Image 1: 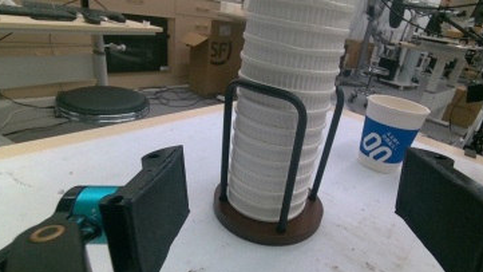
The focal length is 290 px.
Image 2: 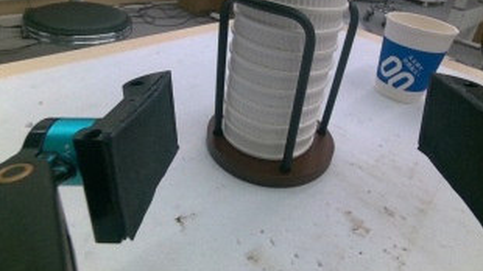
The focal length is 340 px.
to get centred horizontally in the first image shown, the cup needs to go left.
